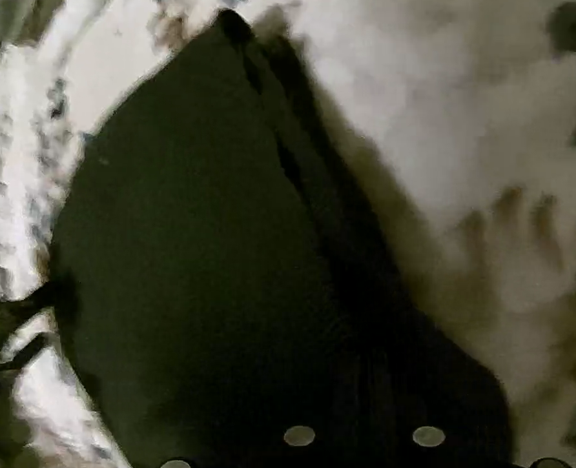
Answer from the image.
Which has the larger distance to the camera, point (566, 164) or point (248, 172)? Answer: Point (248, 172).
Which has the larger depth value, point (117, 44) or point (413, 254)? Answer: Point (117, 44).
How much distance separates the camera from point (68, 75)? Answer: 39.5 centimeters.
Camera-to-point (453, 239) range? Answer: 15.1 centimeters.
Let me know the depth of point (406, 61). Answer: 15.6 centimeters.
